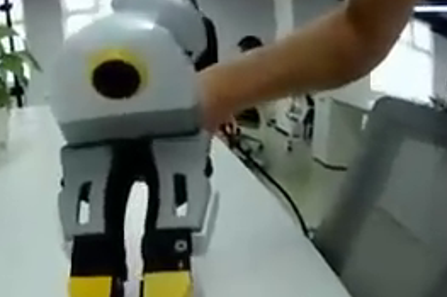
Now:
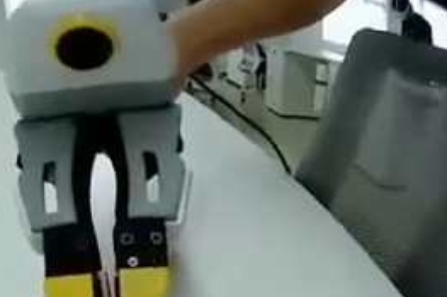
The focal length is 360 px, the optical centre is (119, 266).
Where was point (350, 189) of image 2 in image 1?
[363, 244]
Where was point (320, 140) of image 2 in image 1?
[340, 199]
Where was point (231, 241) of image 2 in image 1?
[241, 295]
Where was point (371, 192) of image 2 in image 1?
[381, 253]
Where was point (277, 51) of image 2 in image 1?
[326, 99]
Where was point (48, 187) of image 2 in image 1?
moved
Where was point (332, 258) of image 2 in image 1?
out of view
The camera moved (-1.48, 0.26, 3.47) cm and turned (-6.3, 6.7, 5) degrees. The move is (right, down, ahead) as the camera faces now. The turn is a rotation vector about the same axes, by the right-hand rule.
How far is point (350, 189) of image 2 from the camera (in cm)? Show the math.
Match in image 1: (363, 244)
Lens distortion: too large to triangulate
Estimated depth ≈ 26.6 cm
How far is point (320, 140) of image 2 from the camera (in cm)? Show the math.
Match in image 1: (340, 199)
Lens distortion: too large to triangulate
Estimated depth ≈ 29.1 cm
